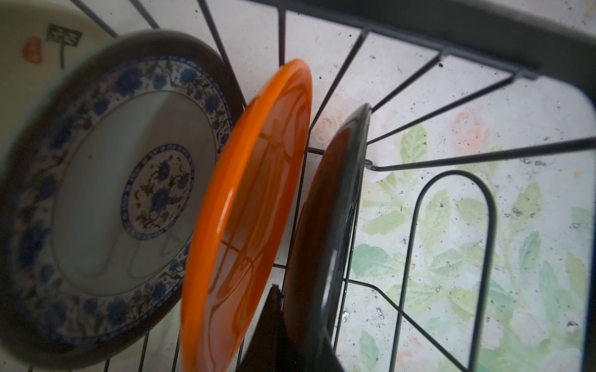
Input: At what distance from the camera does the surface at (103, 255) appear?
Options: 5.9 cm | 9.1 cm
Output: 9.1 cm
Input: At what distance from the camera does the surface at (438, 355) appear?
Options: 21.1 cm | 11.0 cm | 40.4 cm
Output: 21.1 cm
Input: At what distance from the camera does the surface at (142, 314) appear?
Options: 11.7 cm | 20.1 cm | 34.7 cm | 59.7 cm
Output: 11.7 cm
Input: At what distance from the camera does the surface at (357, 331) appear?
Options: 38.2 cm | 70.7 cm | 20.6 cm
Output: 20.6 cm
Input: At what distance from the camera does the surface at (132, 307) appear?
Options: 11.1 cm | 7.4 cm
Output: 11.1 cm
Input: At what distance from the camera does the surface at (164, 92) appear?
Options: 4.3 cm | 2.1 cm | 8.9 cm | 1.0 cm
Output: 8.9 cm
